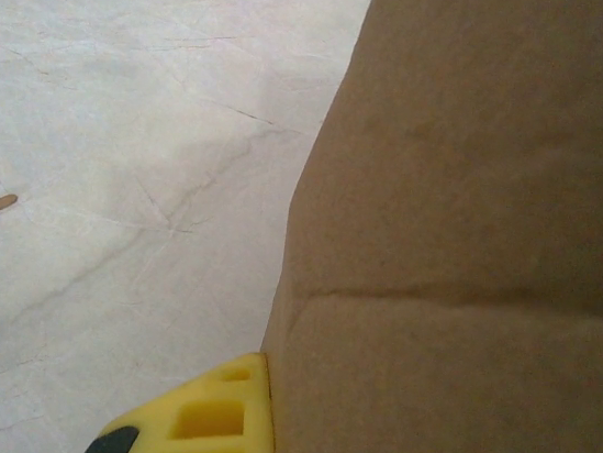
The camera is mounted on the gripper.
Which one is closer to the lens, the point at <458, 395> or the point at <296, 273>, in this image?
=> The point at <458, 395>.
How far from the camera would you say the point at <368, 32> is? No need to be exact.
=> 3 inches.
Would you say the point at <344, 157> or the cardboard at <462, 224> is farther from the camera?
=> The point at <344, 157>.
